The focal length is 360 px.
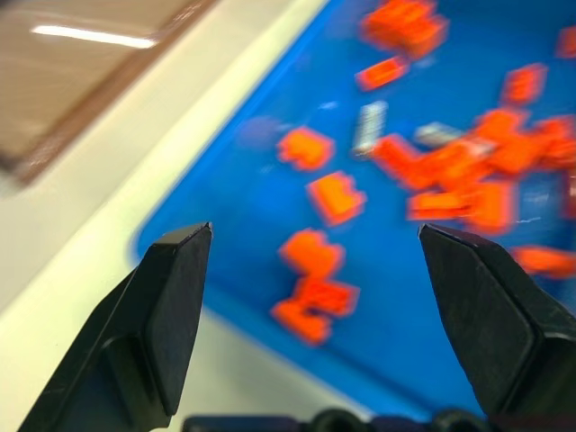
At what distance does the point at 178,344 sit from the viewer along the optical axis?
0.242 ft

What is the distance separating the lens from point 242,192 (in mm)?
253

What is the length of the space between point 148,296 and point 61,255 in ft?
0.817

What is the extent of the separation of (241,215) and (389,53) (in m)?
0.199

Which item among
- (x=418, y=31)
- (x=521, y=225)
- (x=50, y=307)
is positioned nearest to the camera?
(x=521, y=225)

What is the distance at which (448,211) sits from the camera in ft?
0.746

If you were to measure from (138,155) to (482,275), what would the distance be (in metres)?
0.300

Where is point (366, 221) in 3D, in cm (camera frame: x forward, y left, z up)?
(23.9, -5.4, -0.3)

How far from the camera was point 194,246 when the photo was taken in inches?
3.50

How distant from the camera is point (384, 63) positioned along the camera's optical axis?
11.62 inches

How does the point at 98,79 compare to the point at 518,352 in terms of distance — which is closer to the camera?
the point at 518,352

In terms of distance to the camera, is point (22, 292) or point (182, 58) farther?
point (182, 58)

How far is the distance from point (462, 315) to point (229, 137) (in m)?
0.176

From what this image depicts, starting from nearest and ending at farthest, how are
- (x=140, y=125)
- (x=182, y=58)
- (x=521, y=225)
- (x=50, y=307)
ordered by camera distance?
(x=521, y=225), (x=50, y=307), (x=140, y=125), (x=182, y=58)

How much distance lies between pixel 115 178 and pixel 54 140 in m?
0.073

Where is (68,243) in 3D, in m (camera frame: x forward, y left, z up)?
(0.272, 0.168, -0.020)

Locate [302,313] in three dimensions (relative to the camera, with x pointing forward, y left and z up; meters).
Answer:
(0.205, -0.009, -0.055)

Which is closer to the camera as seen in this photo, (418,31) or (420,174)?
(420,174)

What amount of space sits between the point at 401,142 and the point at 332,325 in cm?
14.5

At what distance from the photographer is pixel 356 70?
312 millimetres

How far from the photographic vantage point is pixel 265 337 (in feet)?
0.518

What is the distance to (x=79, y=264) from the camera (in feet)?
0.859

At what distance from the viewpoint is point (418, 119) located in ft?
0.900
